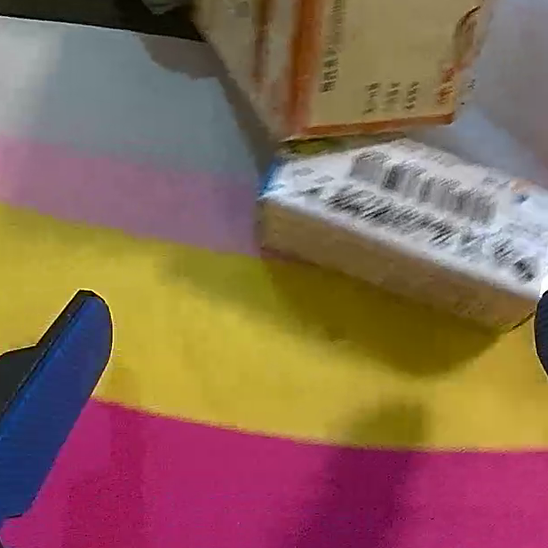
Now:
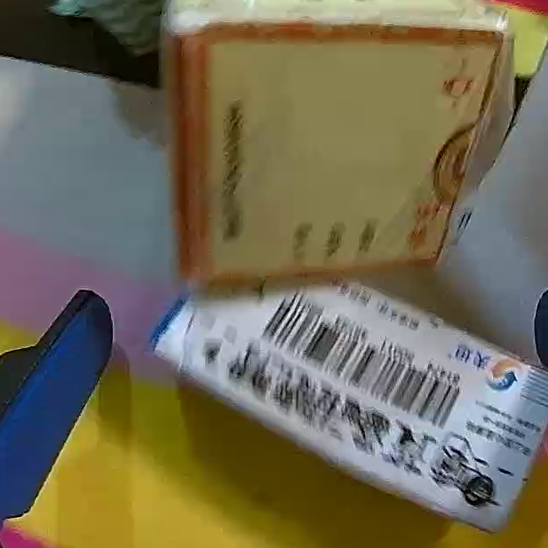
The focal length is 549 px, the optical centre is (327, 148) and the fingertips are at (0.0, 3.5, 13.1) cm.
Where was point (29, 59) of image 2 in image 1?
[59, 20]
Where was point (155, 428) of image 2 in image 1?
[242, 283]
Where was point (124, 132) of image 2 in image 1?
[161, 71]
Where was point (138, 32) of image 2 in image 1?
out of view
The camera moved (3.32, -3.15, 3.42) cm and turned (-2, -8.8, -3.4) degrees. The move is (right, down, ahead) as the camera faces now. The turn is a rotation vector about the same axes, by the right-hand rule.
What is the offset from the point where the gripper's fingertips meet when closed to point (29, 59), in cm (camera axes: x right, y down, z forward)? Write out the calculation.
Same point in image 1: (59, 20)
Lens distortion: large, but it mostly cancels out here
Without the rotation = (59, 20) rotated by (2, 8.8, 3.4) degrees = (163, -5)
Disparity in x = 163 - 29 = 134 px
Pixels from centre = 163 - 327 = -164 px
Depth = (focal length * move right - pixels from centre * move ahead) / disparity = (549 * 3.32 - (-164) * 3.42) / 134 = (1822.68 - (-560.88)) / 134 = 2383.56 / 134 = 17.8 cm
Right of the camera: about -10.9 cm
Down from the camera: about -3.3 cm
Offset = (right, down, depth) - fingertips = (-10.9, -3.3, 17.8) - (0.0, 3.5, 13.1) = (-10.9, -6.8, 4.7) cm
Would the fingertips close on that exact spot? no
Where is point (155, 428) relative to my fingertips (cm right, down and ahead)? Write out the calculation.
Same point in image 1: (242, 283)
Lens distortion: too large to triangulate
Estimated depth: about 10.5 cm
Right of the camera: about -3.8 cm
Down from the camera: about 6.2 cm
Offset = (right, down, depth) - fingertips = (-3.8, 6.2, 10.5) - (0.0, 3.5, 13.1) = (-3.8, 2.7, -2.6) cm
Would the fingertips close on that exact spot? no
